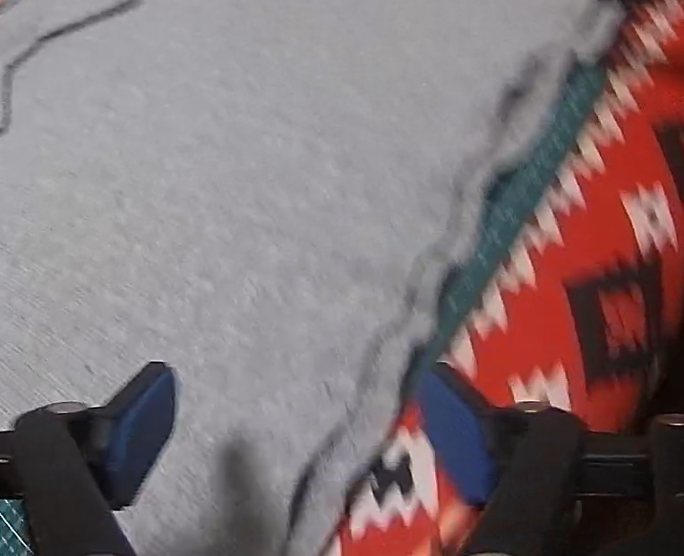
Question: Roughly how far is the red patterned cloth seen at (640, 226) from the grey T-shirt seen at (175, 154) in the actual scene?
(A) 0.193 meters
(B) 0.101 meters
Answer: (A)

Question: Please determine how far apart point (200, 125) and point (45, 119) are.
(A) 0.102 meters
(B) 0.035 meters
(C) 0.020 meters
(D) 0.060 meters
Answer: (A)

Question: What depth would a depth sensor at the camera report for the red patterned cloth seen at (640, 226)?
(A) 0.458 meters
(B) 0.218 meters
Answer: (B)

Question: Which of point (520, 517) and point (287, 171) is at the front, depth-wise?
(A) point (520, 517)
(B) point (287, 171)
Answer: (A)

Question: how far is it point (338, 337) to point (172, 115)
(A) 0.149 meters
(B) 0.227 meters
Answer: (A)

